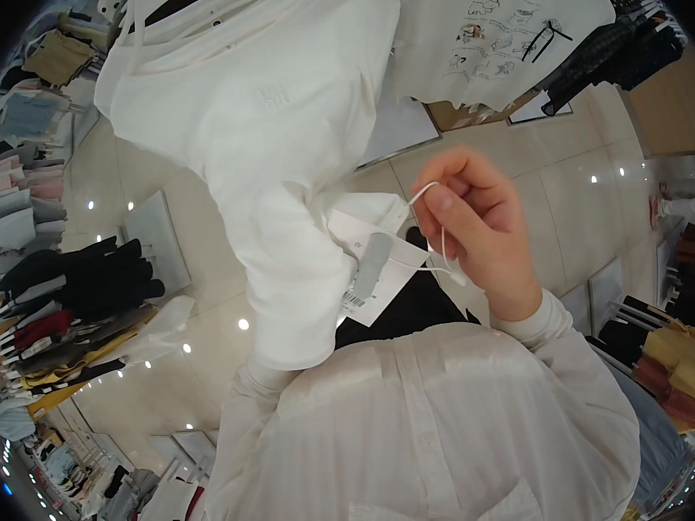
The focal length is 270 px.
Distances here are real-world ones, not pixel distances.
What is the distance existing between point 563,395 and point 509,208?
172 mm

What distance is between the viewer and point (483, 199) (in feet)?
0.47

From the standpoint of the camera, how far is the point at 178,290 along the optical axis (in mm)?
1440

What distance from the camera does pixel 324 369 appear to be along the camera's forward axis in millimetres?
240

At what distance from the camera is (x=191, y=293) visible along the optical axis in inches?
56.55

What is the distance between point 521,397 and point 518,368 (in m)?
0.03

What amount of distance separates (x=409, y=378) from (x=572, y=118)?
1.99 metres

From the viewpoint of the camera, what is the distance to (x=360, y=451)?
16.1 centimetres

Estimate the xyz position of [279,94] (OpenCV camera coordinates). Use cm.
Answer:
(-8.9, -21.4, 28.7)

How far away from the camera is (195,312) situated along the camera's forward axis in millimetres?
1460

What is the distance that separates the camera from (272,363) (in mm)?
218

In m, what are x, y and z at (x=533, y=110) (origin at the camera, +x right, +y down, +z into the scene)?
(1.082, -0.909, 1.104)

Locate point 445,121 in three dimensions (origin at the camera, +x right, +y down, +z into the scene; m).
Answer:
(0.460, -0.673, 1.093)

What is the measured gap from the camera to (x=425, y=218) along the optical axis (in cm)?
15.1

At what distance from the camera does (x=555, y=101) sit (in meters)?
0.60

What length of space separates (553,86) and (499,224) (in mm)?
955
